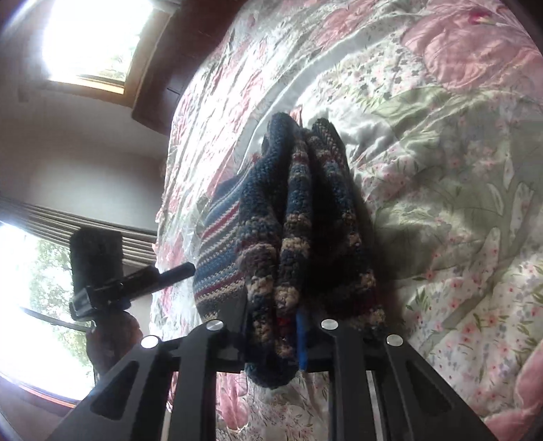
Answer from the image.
farther object (point 124,349 | point 127,107): point 127,107
farthest of point 371,127 and point 343,148: point 343,148
camera-to-point 276,144 distance (millimetres): 174
